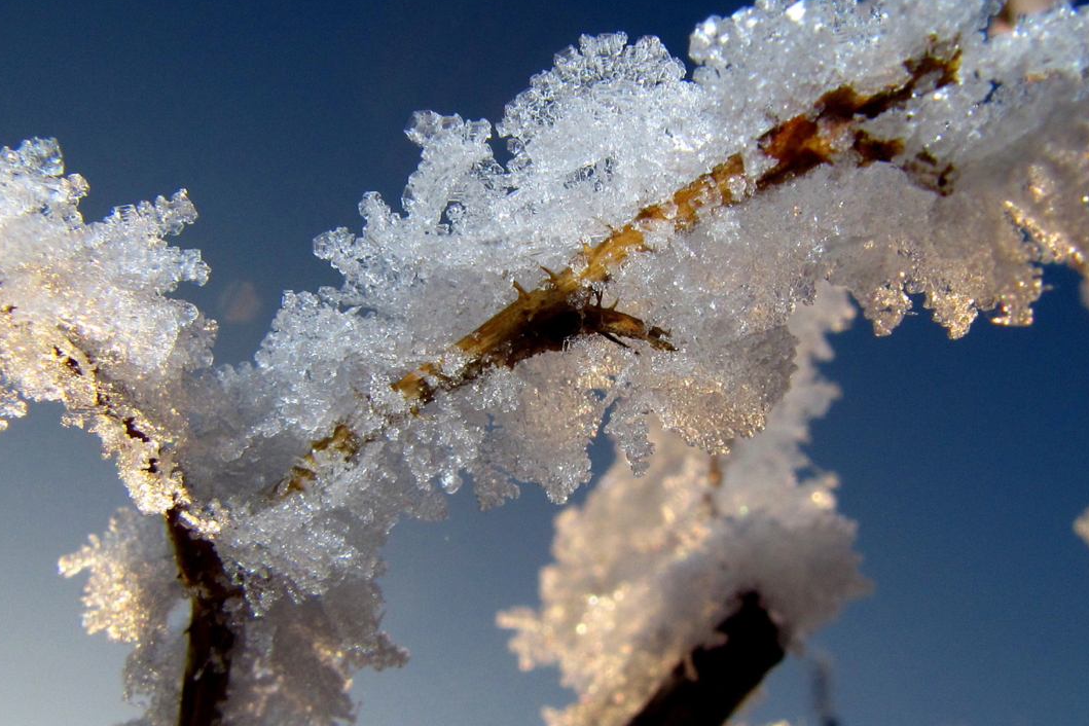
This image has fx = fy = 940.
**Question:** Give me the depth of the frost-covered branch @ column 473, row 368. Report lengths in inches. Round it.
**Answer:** 2 in

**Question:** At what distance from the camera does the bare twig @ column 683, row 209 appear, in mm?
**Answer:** 44 mm

